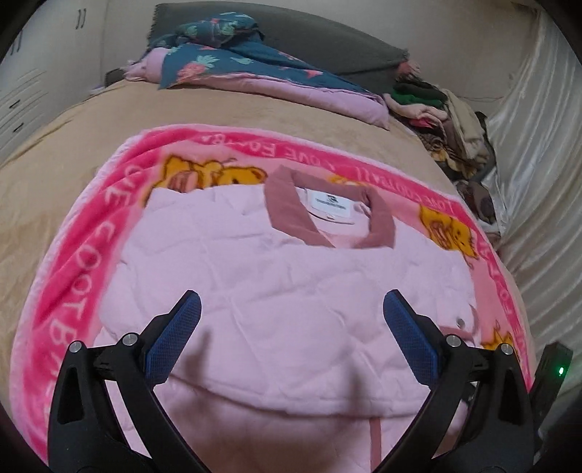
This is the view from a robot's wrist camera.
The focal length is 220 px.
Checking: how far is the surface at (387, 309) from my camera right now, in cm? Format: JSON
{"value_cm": 10.2}
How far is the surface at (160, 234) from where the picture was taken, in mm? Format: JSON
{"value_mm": 206}
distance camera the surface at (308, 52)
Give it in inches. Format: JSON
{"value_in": 51.0}
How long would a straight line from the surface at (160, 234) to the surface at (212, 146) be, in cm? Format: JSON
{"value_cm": 29.4}
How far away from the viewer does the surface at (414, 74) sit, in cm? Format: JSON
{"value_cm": 126.6}
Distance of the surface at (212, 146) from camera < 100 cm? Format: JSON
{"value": true}
